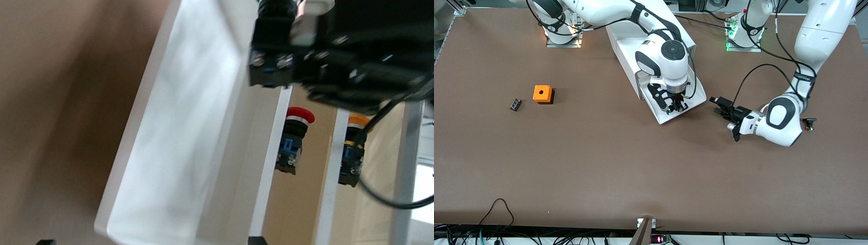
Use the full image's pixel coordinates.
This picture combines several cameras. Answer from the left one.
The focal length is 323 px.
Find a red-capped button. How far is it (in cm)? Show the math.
Pixel: (294, 137)
Endpoints: (286, 173), (302, 107)
Size in pixels = sqrt((302 - 286)^2 + (173 - 107)^2) = 68 px
Actual size: about 8.2 cm
Depth = focal length * actual size / size in pixels = 323 * 8.2 / 68 = 38.9 cm
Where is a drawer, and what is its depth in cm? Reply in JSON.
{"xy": [189, 128], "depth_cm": 34.2}
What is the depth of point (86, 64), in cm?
29.7
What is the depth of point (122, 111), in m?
0.361
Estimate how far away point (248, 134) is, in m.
0.428
